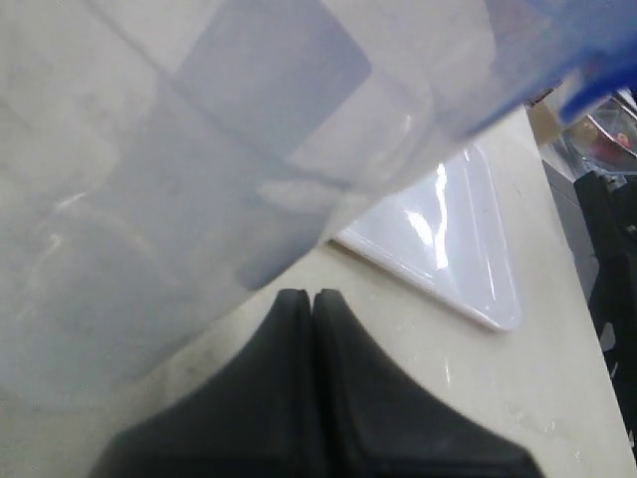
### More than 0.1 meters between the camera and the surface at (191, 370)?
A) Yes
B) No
A

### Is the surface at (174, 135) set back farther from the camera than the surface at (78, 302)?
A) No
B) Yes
B

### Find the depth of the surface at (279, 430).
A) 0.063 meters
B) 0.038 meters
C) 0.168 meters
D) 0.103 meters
A

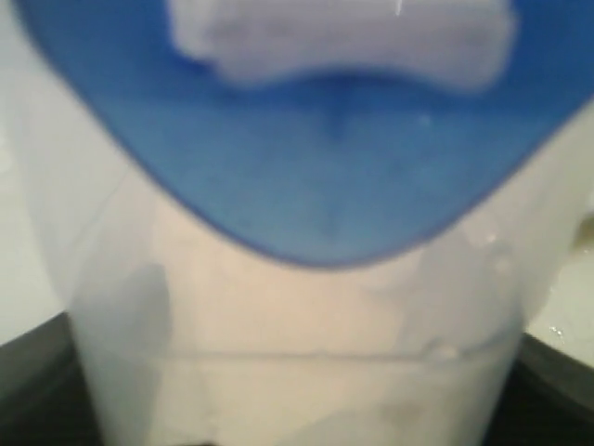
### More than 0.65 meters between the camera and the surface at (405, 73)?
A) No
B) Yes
A

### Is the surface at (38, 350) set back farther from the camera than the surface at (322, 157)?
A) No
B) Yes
A

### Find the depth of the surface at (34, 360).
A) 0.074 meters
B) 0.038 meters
A

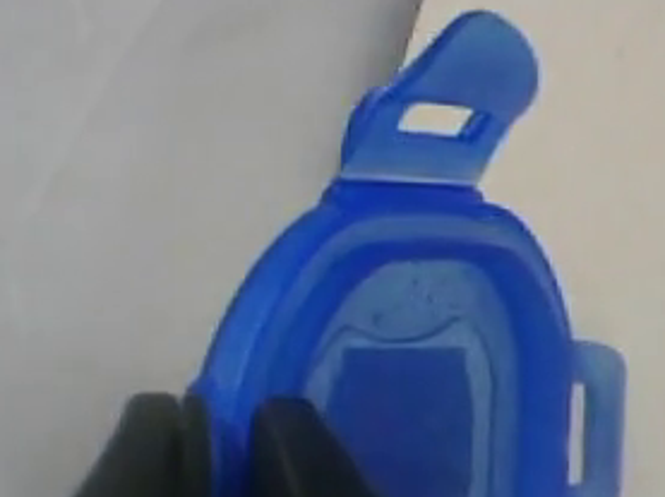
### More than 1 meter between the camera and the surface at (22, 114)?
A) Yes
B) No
B

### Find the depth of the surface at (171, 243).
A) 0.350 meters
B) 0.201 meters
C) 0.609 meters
C

